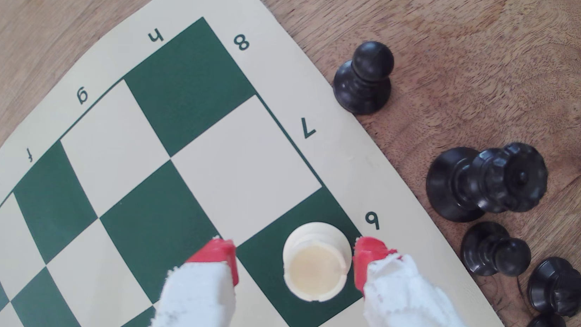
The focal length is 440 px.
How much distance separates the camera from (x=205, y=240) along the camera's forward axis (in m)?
0.142

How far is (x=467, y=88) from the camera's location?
0.140 metres

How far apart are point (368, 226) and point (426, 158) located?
0.029 m

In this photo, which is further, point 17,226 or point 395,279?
point 17,226

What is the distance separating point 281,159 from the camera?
14.2 cm

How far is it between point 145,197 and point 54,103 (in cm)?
6.0

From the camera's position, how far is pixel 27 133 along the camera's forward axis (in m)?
0.153

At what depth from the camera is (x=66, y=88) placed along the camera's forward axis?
0.152m

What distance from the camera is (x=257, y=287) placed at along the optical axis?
0.139 meters

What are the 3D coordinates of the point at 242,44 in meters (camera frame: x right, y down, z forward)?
(-0.017, -0.042, 0.147)

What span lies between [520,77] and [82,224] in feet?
0.567

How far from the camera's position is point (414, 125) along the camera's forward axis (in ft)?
0.460

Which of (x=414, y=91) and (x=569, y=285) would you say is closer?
(x=569, y=285)

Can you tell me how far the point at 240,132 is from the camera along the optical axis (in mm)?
144

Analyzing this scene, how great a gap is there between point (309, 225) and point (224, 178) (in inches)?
1.29

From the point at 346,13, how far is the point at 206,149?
68mm

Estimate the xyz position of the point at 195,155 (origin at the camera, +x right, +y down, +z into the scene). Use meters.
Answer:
(-0.032, -0.003, 0.145)

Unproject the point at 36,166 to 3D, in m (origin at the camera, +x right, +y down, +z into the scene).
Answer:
(-0.107, 0.001, 0.151)

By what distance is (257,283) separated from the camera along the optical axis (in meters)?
0.139

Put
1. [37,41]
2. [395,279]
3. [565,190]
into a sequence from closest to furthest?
1. [395,279]
2. [565,190]
3. [37,41]

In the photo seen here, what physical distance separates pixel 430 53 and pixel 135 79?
106mm

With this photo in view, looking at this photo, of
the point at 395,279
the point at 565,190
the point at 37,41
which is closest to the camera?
the point at 395,279

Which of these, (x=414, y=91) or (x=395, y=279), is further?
(x=414, y=91)
